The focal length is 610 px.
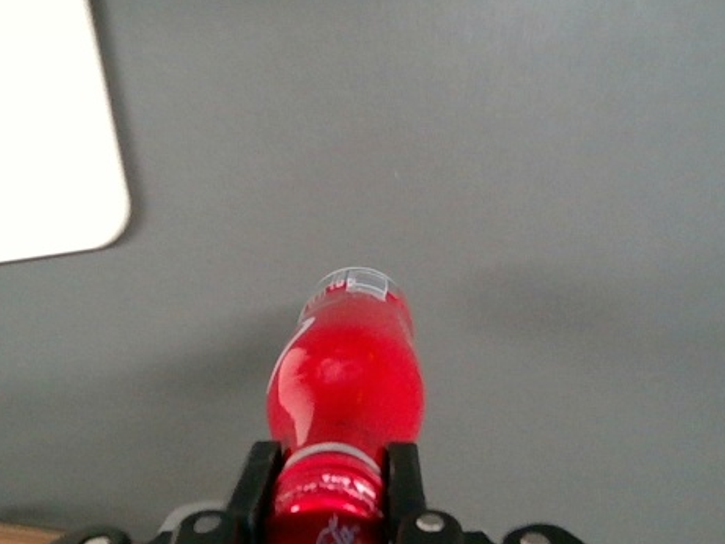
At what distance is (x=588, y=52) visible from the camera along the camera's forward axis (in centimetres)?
43.2

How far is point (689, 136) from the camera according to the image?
442 millimetres

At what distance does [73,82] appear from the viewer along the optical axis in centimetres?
43.6

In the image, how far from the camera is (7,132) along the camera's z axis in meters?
0.442

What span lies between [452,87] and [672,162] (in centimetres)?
17.4

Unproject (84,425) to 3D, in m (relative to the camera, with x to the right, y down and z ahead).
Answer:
(-0.224, 0.123, 0.486)

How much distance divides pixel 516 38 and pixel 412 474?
1.248ft

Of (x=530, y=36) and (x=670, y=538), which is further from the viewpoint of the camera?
(x=670, y=538)

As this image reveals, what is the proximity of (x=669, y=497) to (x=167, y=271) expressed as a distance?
0.446 meters

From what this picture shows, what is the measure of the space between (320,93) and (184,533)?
1.235 ft

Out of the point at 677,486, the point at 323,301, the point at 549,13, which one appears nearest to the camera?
the point at 323,301

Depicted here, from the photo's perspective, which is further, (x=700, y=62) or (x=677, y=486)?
(x=677, y=486)

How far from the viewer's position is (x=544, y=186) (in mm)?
452

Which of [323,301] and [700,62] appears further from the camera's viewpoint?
[700,62]

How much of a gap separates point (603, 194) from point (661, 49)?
4.30 inches

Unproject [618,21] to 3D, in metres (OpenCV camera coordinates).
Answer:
(0.182, -0.179, 0.426)

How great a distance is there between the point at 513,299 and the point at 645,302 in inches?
4.07

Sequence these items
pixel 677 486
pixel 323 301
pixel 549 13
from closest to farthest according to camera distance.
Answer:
pixel 323 301 → pixel 549 13 → pixel 677 486

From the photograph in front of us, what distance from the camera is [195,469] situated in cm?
49.3

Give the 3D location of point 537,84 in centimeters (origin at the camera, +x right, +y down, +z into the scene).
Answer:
(12.7, -13.6, 43.7)

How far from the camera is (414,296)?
46.7 centimetres

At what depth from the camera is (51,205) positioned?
1.480 ft

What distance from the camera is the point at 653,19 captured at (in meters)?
0.425
